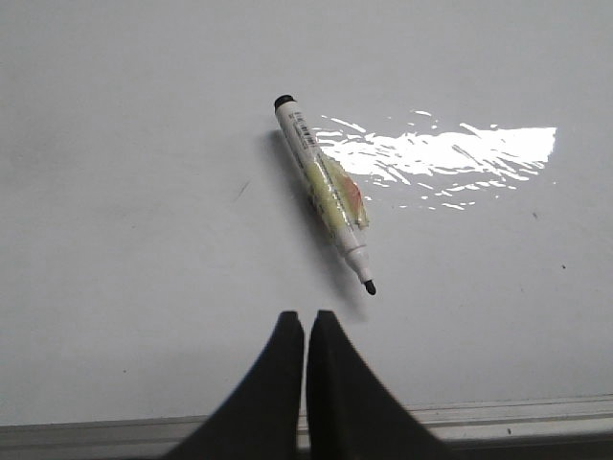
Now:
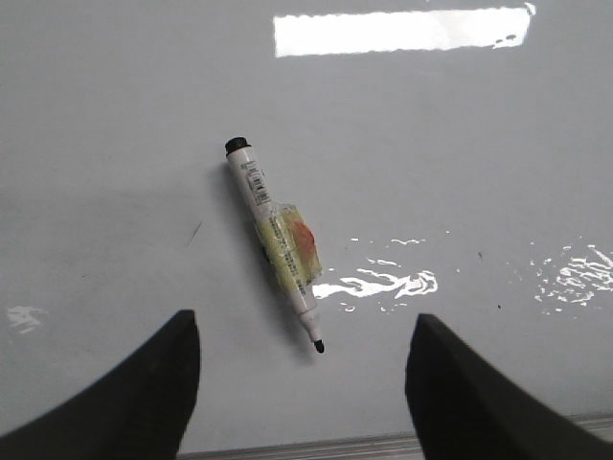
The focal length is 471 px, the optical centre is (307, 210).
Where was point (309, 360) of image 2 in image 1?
[360, 317]
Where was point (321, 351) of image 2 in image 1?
[372, 293]
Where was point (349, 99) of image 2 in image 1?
[388, 79]
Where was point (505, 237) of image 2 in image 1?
[558, 198]
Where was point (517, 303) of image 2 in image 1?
[583, 264]
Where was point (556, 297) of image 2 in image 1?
out of view
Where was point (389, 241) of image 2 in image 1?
[436, 205]
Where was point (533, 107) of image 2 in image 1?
[567, 86]
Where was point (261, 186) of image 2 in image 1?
[308, 133]
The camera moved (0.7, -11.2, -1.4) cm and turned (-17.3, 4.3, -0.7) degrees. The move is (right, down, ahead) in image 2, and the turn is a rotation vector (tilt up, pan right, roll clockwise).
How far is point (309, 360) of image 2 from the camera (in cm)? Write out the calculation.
Same point in image 1: (360, 317)
Lens distortion: small
With the camera's turn undone = (360, 317) rotated by (17.3, -4.3, 0.7) degrees = (323, 173)
Shift in y = 173 - 360 = -187 px
Pixels from centre = 173 - 210 = -37 px
Depth = (focal length × move down - pixels from centre × move ahead) / shift = (471 × (-11.2) - (-37) × (-1.4)) / (-187) = (-5275.2 - 51.8) / (-187) = -5327 / (-187) = 28.5 cm
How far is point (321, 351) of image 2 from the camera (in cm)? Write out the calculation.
Same point in image 1: (372, 293)
Lens distortion: small
With the camera's turn undone = (372, 293) rotated by (17.3, -4.3, 0.7) degrees = (336, 150)
Shift in y = 150 - 351 = -201 px
Pixels from centre = 150 - 210 = -60 px
Depth = (focal length × move down - pixels from centre × move ahead) / shift = (471 × (-11.2) - (-60) × (-1.4)) / (-201) = (-5275.2 - 84) / (-201) = -5359.2 / (-201) = 26.7 cm
